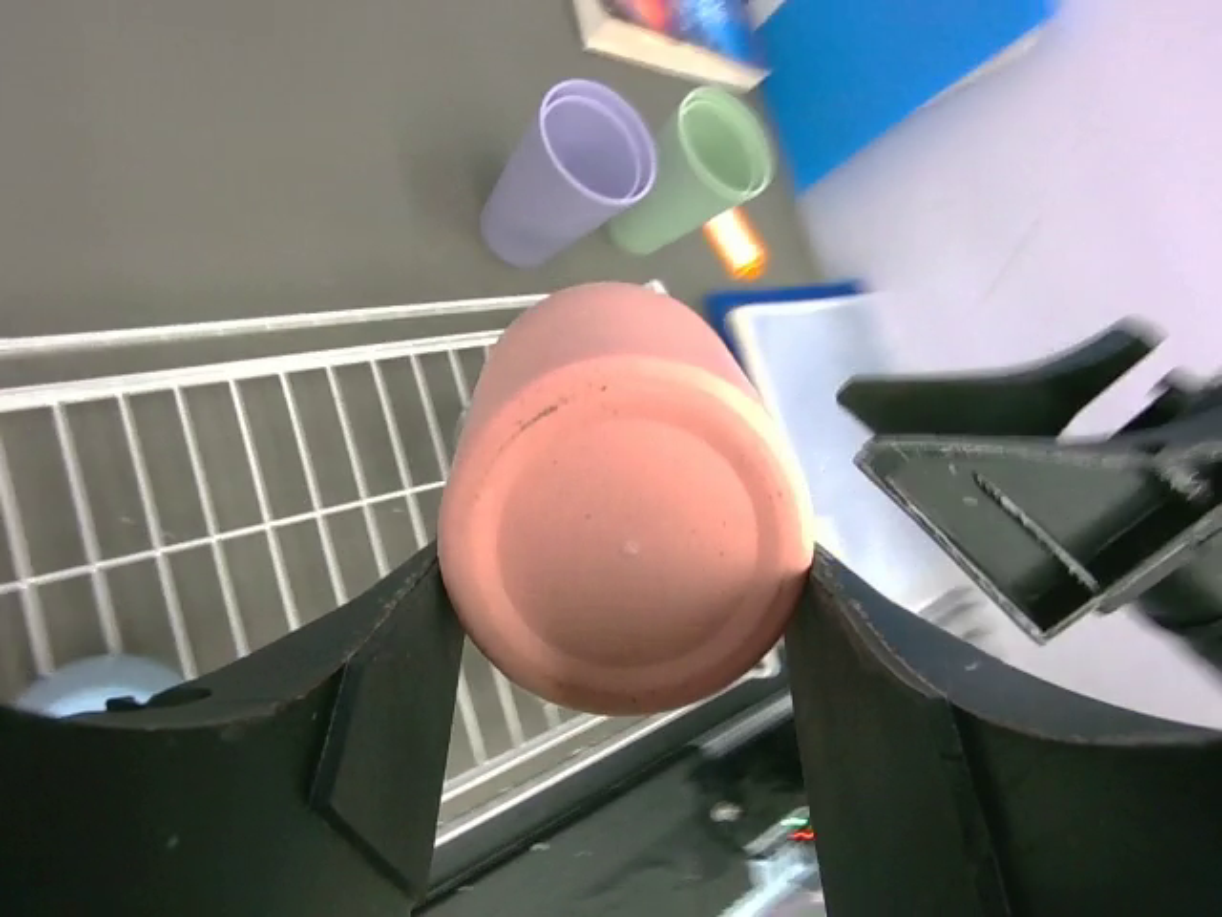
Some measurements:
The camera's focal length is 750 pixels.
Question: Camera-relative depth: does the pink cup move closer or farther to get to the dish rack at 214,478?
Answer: Farther.

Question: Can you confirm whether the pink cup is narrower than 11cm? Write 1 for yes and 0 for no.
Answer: 1

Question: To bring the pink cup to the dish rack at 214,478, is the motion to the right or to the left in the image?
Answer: Left.

